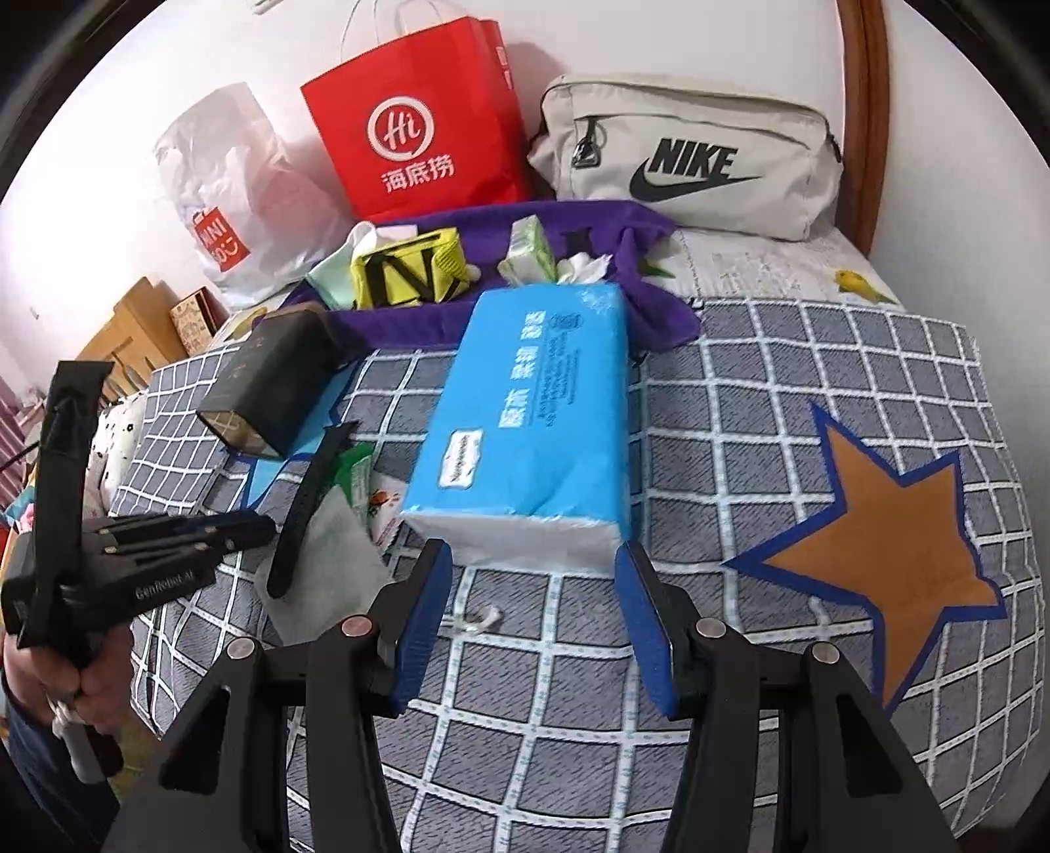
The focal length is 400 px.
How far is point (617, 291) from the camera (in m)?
0.219
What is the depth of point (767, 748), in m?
0.108
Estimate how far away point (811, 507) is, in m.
0.173
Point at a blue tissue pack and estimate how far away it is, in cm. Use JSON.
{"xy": [532, 414], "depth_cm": 16.7}
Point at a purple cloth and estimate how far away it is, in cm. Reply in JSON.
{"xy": [420, 329], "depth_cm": 29.1}
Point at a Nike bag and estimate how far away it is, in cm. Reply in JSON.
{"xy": [690, 158], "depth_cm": 30.8}
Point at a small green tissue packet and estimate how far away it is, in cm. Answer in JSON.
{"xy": [529, 247], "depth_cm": 26.3}
